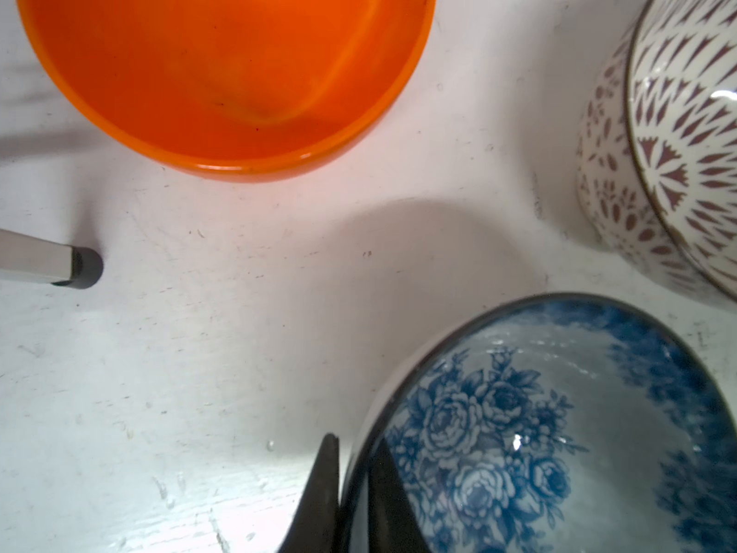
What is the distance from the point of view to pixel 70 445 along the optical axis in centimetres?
11.6

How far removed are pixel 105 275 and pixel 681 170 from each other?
0.250 m

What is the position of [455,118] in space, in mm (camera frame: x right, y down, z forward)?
(40, -68, 144)

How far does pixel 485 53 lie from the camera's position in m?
0.148

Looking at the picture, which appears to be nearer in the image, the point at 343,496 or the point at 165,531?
the point at 343,496

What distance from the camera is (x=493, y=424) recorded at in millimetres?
129

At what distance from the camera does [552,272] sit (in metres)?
0.145

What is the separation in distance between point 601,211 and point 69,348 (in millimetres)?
204

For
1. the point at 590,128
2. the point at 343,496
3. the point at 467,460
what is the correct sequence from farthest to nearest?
the point at 467,460, the point at 590,128, the point at 343,496

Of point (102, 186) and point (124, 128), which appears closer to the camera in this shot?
point (124, 128)

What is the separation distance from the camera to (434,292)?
13.8 centimetres

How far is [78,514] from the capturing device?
0.115 meters

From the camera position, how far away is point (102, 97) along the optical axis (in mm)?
79

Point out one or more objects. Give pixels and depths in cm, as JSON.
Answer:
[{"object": "blue floral bowl", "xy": [559, 431], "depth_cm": 12.6}]

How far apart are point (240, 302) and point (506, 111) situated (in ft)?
0.476

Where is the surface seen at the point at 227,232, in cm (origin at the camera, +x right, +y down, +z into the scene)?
(-6.0, -1.7, 12.9)

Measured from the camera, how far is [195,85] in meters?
0.112

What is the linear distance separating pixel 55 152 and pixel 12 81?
0.034 metres
